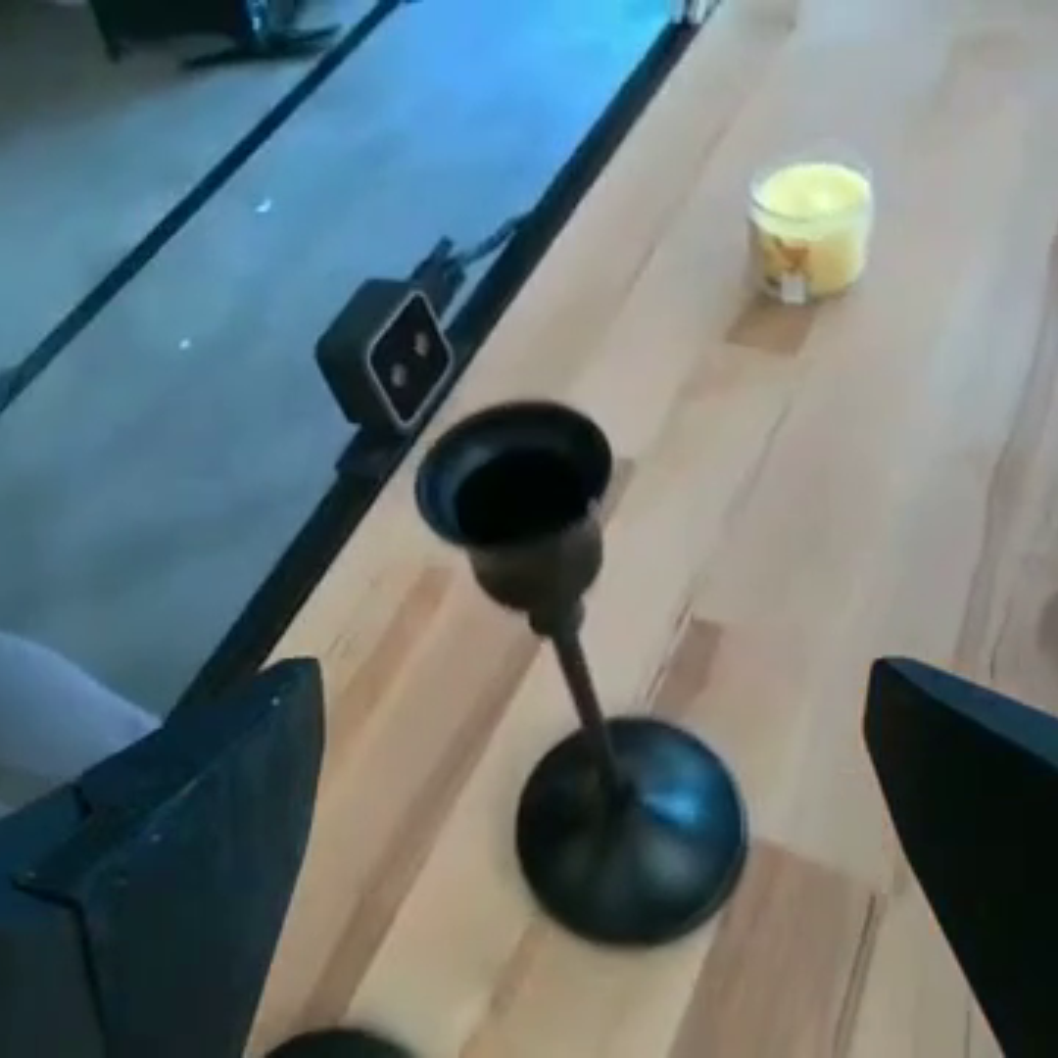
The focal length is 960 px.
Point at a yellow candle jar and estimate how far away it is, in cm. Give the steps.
Position in the image: (809, 216)
Endpoints: (811, 160), (811, 298)
Span in the image = 298 - 160 = 138 px
Real span ≈ 5.8 cm
Distance from the camera = focal length * real span / span in the image = 960 * 5.8 / 138 = 40.3 cm
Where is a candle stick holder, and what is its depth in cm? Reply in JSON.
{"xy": [633, 818], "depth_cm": 26.6}
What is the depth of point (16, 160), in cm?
248.1
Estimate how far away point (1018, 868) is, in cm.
8.0
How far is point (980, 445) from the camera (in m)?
0.342
